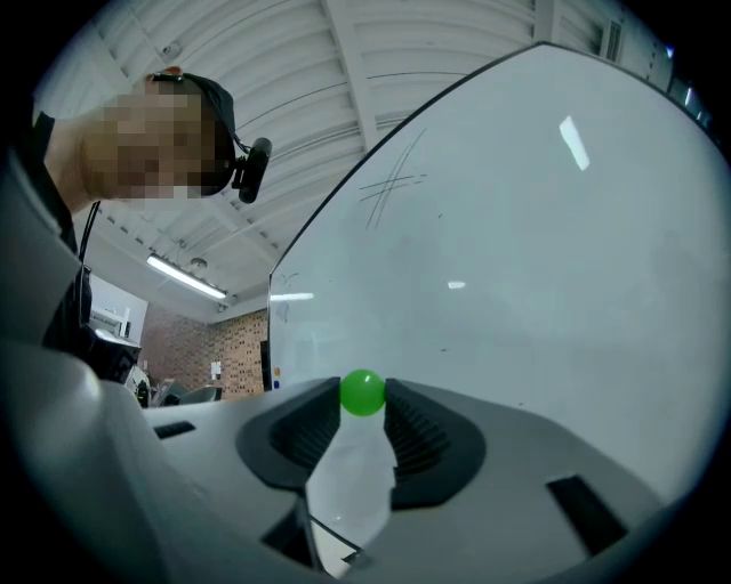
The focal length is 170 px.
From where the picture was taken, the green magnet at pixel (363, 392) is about 102 millimeters away.
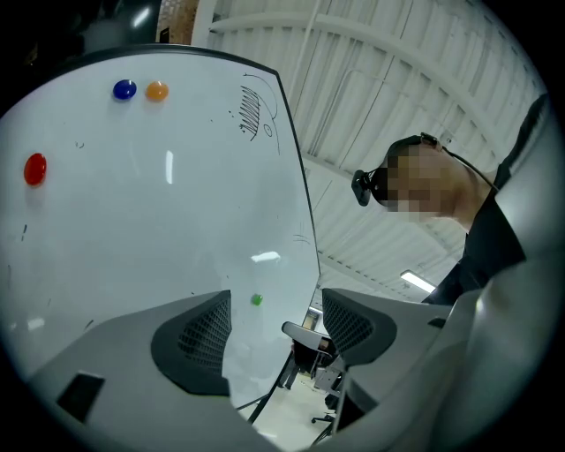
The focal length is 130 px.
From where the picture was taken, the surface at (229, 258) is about 242 millimeters away.
